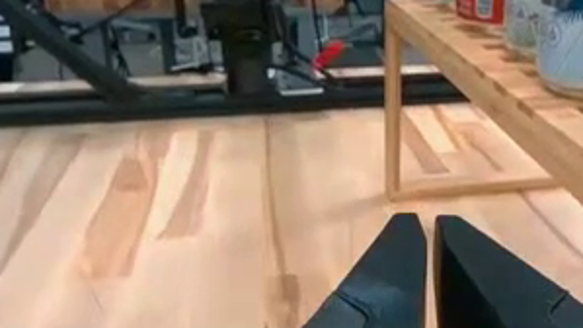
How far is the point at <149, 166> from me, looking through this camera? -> 60.4 cm
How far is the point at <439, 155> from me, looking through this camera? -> 59.0 cm
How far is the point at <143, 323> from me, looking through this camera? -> 39.8 cm
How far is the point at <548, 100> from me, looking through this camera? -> 22.6 cm
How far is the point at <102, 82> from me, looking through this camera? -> 72.7 cm
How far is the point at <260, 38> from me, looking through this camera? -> 70.5 cm
